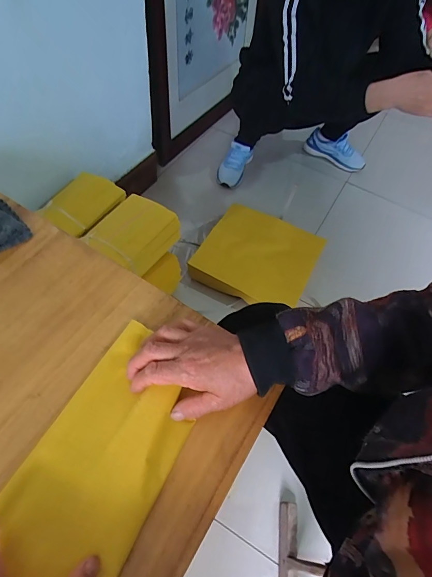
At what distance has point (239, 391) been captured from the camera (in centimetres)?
33.0

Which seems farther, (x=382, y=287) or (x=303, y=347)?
(x=382, y=287)

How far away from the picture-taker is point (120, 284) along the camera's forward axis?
0.438 meters

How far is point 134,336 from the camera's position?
392mm

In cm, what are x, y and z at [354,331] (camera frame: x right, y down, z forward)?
(12.8, 4.0, 32.4)

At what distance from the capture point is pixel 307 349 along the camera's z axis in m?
0.313

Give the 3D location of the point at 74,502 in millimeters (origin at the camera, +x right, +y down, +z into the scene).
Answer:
(-125, 189, 297)

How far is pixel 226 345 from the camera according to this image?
1.126 feet

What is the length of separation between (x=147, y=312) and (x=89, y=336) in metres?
0.072

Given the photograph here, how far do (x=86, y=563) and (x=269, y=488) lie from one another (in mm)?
554

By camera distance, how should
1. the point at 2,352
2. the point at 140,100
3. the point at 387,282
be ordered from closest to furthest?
the point at 2,352 → the point at 140,100 → the point at 387,282

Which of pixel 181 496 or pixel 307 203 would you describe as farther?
pixel 307 203

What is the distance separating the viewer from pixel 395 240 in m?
1.359

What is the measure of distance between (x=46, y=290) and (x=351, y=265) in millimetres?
1256

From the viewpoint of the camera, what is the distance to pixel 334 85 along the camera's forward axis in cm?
102.1

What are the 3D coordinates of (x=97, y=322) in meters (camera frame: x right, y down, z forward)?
(-0.141, 0.041, 0.404)

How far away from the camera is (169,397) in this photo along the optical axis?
0.348 m

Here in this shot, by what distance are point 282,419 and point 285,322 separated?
6.33 inches

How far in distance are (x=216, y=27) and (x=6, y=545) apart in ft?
4.588

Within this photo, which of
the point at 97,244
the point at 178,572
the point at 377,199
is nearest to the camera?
the point at 178,572

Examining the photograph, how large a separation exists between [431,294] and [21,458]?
16.52 inches

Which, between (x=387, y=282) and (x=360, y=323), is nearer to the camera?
(x=360, y=323)

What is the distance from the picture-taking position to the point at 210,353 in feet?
1.100
